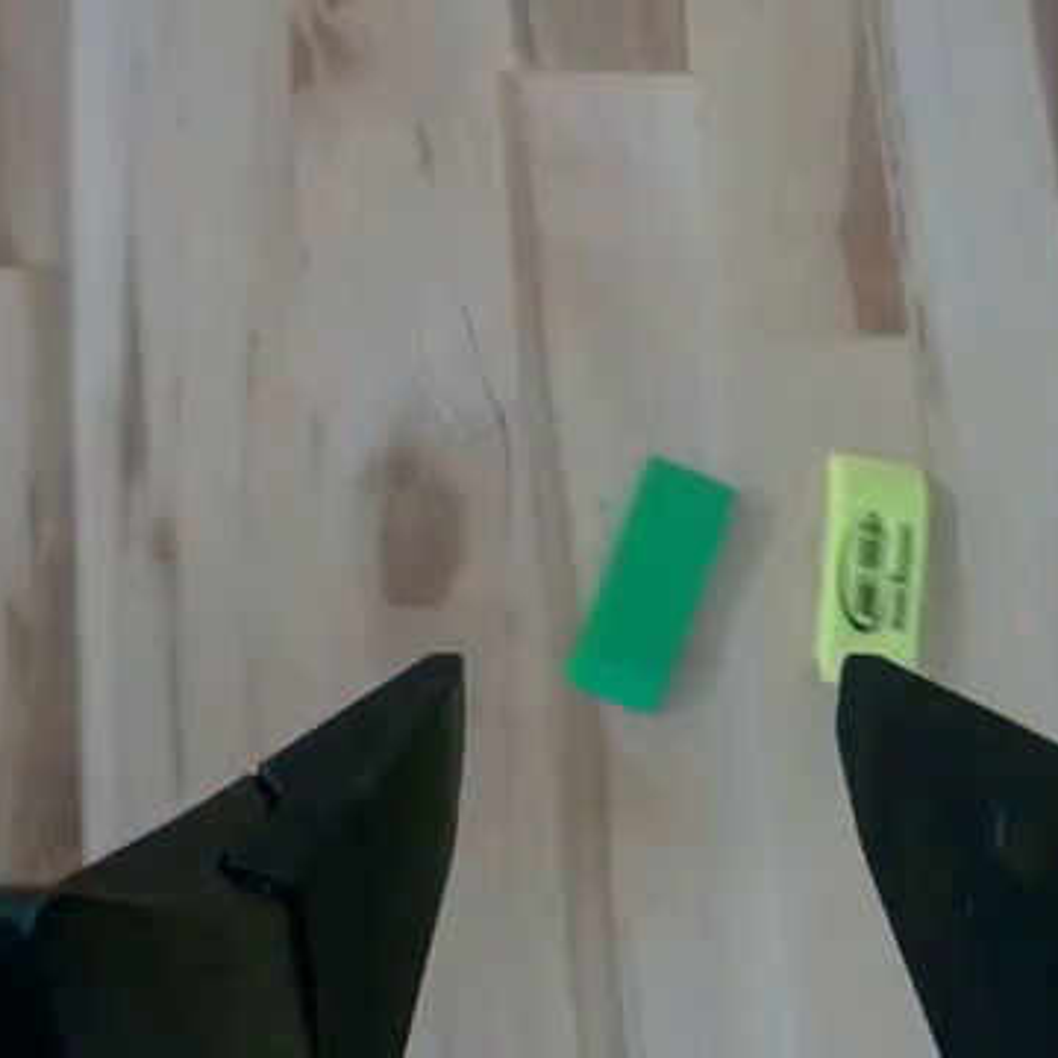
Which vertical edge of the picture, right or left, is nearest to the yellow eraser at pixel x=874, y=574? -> Right
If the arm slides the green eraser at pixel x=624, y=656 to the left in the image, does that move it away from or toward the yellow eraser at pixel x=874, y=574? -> Away from
